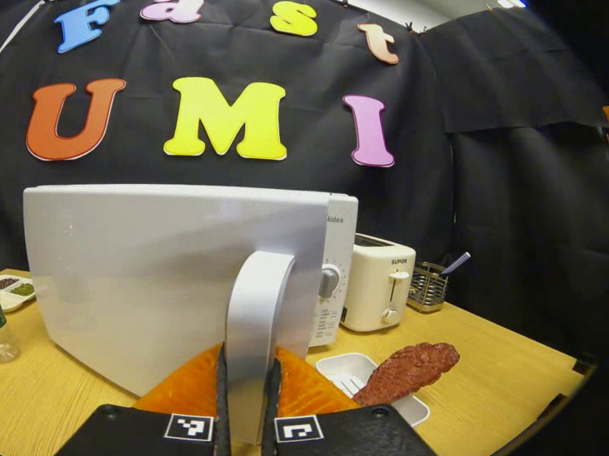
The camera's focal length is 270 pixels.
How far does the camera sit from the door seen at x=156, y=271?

13.6 cm

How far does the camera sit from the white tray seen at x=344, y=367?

27.9 cm

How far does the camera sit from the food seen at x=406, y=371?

22.3 cm

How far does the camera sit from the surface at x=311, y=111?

76.7 cm

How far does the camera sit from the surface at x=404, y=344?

37.9 cm

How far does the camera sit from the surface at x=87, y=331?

16.1 cm

